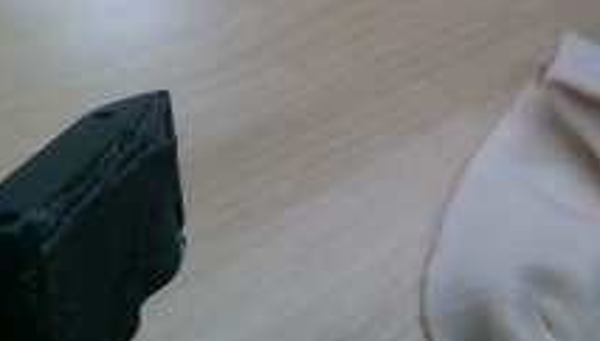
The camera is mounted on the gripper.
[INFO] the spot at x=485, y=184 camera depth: 17.3 cm
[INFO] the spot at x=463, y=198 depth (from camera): 17.0 cm
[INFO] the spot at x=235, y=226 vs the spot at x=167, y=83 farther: The spot at x=167, y=83
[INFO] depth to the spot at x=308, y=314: 14.9 cm
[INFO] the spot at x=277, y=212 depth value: 16.5 cm
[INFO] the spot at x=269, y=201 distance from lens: 16.7 cm
